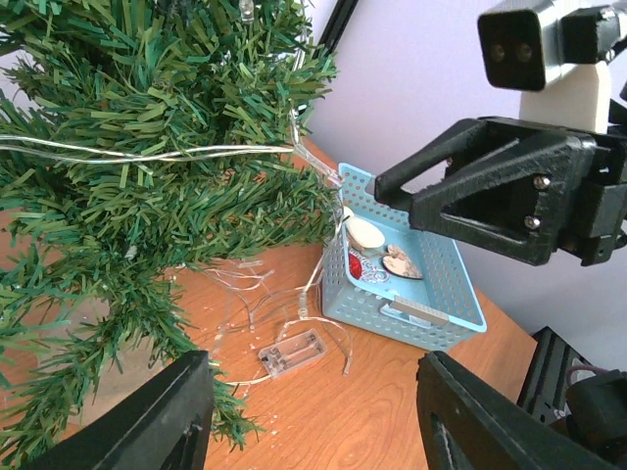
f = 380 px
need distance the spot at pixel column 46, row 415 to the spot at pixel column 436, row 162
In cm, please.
roughly 23.1 centimetres

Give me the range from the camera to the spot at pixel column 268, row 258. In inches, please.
Roughly 21.0 inches from the viewpoint.

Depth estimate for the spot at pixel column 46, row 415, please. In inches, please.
Roughly 6.6 inches.

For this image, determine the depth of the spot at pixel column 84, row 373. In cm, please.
The depth is 18.6 centimetres.

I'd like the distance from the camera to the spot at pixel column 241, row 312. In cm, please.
Close to 44.7 centimetres.

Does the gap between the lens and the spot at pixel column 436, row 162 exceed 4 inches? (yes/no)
yes

